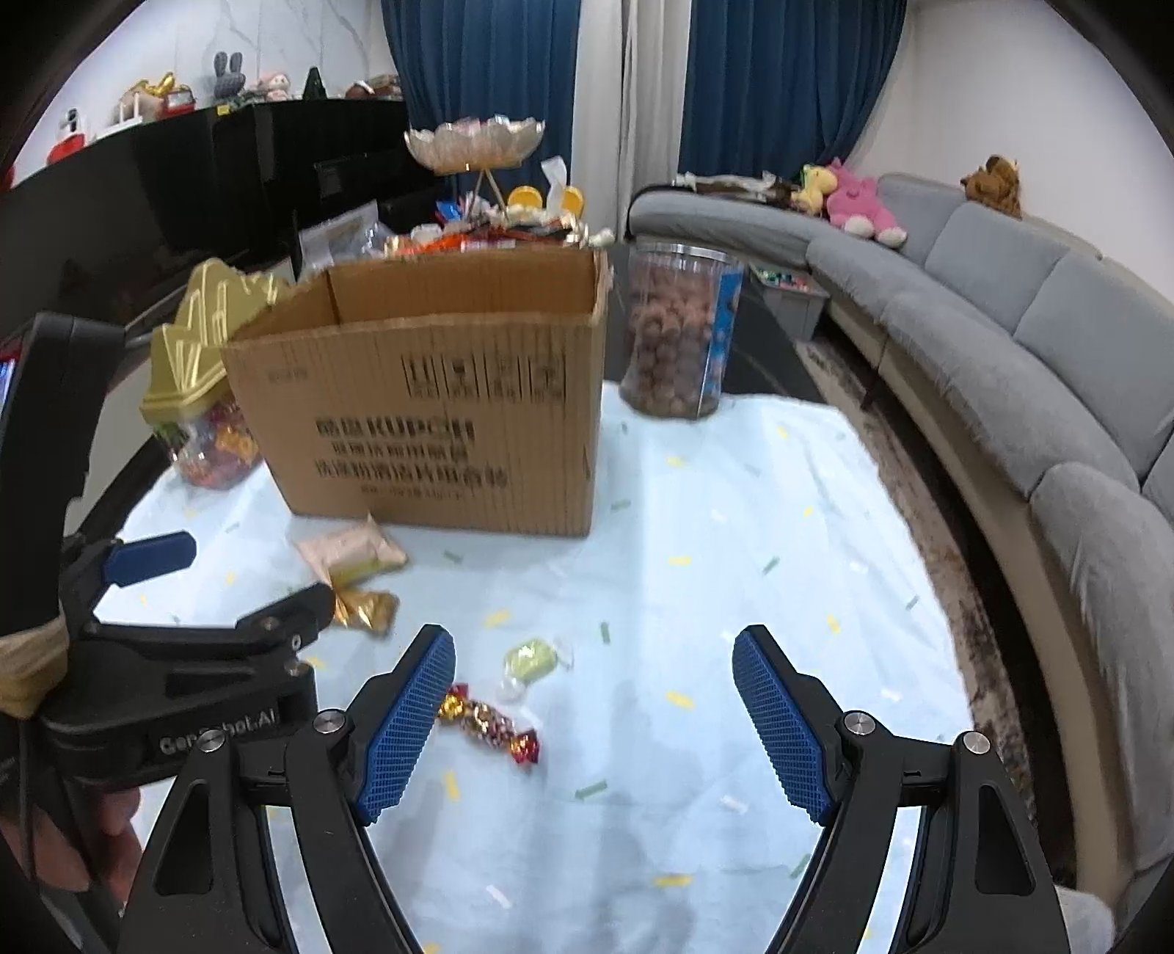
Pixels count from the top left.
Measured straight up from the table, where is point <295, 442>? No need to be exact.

8 cm

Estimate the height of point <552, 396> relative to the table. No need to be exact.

11 cm

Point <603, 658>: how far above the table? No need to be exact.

0 cm

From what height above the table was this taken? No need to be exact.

22 cm

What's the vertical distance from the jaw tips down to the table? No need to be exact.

11 cm

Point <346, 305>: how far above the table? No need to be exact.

11 cm

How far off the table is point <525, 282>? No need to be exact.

12 cm

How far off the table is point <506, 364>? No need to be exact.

13 cm

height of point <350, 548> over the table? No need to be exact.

3 cm

